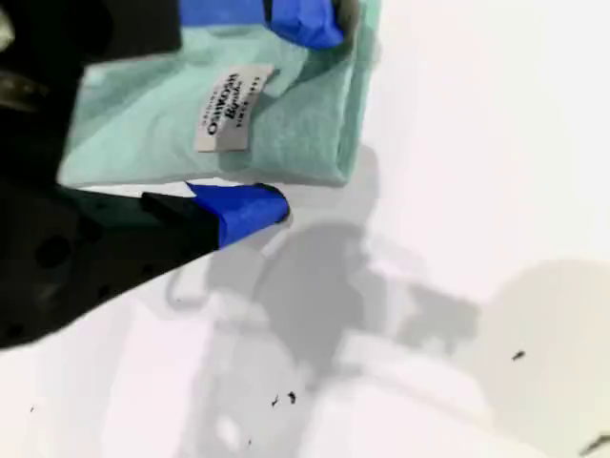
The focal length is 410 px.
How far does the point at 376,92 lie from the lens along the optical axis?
104 mm

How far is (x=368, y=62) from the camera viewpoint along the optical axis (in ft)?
0.338

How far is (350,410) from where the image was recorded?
11.0cm
